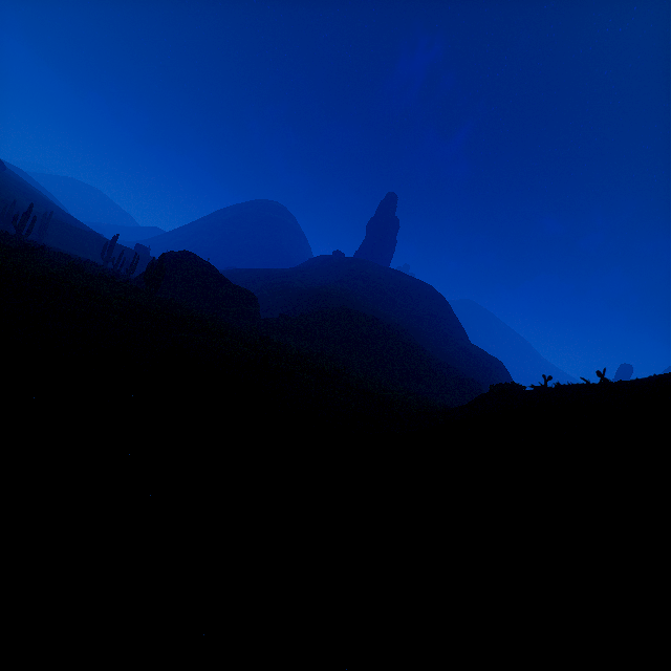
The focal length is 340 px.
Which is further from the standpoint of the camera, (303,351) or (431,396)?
(431,396)

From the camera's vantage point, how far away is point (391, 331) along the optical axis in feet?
146

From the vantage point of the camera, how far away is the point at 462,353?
62.3 meters

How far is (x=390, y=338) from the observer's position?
41125 millimetres

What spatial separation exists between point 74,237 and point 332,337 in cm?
5604

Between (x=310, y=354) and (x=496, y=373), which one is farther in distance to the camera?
(x=496, y=373)

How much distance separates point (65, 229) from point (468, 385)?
235ft

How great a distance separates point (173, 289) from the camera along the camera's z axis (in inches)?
1204

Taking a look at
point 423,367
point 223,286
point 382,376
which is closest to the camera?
point 382,376

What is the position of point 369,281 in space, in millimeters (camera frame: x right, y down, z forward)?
(7300, -11567, 71875)

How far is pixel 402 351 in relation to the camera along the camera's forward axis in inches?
1542

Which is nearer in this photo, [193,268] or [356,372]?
[356,372]

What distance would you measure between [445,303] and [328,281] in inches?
1093

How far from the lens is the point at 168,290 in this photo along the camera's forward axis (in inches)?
1204

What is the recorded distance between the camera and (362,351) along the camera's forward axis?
34.2 m

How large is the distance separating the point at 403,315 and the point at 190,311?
4702 centimetres

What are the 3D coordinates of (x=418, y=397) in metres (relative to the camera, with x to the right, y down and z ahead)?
(6.05, 4.53, 24.34)

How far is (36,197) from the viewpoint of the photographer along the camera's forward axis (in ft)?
237

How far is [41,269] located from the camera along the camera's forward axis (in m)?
14.1

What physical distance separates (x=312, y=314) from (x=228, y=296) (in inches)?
443

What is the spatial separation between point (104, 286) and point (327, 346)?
18.8 m

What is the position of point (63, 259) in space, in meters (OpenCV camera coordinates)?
(-22.20, -6.20, 27.38)

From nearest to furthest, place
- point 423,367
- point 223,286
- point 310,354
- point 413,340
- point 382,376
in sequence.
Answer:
point 310,354, point 382,376, point 223,286, point 423,367, point 413,340
